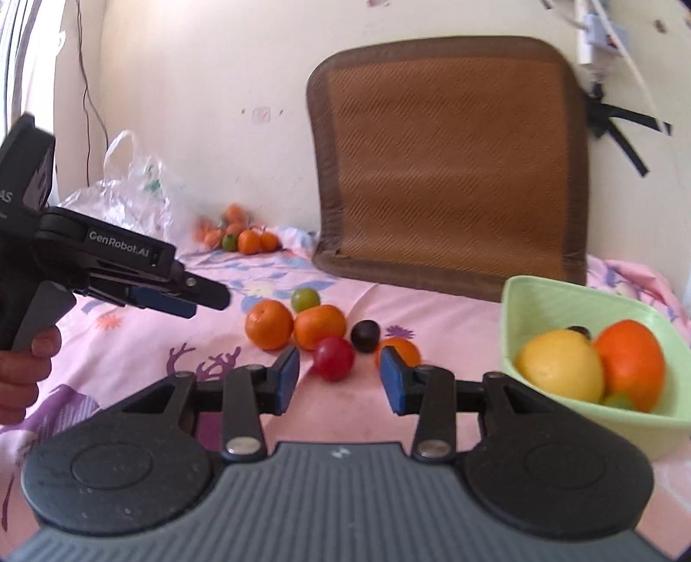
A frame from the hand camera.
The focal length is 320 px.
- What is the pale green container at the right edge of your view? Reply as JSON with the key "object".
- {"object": "bowl"}
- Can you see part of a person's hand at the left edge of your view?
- Yes, some fingers are visible at the left edge.
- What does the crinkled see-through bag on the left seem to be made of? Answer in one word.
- Plastic
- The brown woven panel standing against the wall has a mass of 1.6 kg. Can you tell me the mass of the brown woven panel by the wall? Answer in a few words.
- It is 1.6 kg.
- Is the breadth of the dark plum at x=365, y=335 smaller than 2 inches? Write 1 for yes and 0 for no.
- 1
